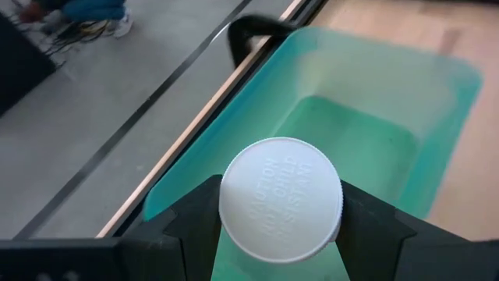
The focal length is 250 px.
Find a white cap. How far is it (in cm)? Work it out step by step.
Location: (281, 193)
Edges: (281, 137), (281, 262)
Size in pixels = 262 - 137 = 125 px
Real size ≈ 4.5 cm
Depth = focal length · real size / size in pixels = 250 · 4.5 / 125 = 9.0 cm
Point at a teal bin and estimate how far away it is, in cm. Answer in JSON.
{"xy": [361, 96], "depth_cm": 21.5}
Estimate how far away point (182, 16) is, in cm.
202.6
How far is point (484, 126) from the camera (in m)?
0.195
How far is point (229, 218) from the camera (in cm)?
9.3
